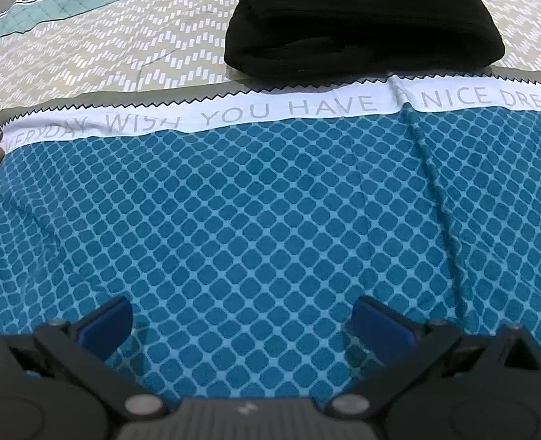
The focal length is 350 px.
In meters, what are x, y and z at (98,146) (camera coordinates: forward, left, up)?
(0.251, 0.136, 0.059)

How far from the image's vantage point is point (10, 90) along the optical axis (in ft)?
1.073

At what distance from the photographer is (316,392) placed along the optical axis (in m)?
0.149

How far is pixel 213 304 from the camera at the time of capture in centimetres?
18.0

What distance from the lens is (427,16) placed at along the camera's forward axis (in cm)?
21.2

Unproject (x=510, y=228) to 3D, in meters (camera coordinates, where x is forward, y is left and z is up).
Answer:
(0.178, -0.147, -0.006)

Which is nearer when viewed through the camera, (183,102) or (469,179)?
(469,179)

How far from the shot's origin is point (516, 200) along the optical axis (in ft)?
0.608

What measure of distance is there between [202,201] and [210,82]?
0.126 meters

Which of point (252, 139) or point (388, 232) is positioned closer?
point (388, 232)

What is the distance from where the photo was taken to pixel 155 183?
0.227 metres

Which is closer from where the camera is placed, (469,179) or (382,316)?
(382,316)

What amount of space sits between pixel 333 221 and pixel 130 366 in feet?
0.454

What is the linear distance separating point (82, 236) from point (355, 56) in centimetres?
23.8

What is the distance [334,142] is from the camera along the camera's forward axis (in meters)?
0.232

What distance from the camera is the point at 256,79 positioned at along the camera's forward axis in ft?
0.914

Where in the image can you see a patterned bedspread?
(262, 201)

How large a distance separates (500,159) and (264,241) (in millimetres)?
173
